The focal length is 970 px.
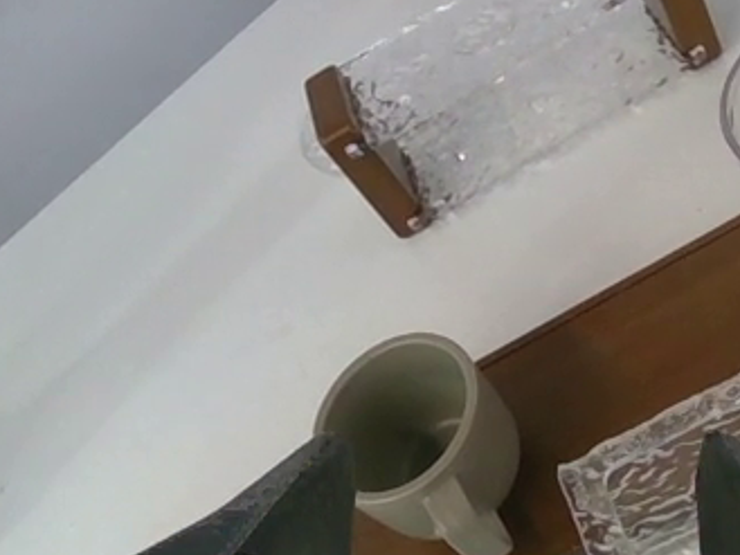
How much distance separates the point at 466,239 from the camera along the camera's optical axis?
1.612 ft

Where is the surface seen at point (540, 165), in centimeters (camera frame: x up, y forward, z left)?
(5.7, 49.2, -8.8)

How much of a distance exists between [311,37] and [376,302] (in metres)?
0.275

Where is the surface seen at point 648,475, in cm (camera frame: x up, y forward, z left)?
(-5.8, 27.2, -8.2)

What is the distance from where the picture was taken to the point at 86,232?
2.324 feet

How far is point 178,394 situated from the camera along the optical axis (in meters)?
0.544

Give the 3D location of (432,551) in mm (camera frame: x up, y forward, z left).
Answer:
(-102, 358, -24)

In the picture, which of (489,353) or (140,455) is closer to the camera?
(489,353)

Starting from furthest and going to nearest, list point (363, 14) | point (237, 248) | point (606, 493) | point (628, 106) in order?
point (363, 14), point (237, 248), point (628, 106), point (606, 493)

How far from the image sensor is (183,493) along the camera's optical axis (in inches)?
19.54

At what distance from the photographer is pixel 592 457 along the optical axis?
0.921 feet

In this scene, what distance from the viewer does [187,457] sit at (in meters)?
0.509

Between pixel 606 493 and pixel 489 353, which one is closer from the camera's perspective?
pixel 606 493

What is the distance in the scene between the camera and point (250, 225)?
1.981ft

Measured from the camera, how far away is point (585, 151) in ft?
1.574

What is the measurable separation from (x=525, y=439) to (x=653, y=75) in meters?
0.213

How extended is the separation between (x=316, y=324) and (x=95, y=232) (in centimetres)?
24.8

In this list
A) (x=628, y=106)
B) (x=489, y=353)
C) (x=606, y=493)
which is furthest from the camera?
(x=628, y=106)

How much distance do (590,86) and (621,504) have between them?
27.6 cm

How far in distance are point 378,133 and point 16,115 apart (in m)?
0.430

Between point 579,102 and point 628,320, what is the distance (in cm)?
15.7

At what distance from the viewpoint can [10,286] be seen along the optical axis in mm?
722

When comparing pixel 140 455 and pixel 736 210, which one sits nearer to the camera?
pixel 736 210
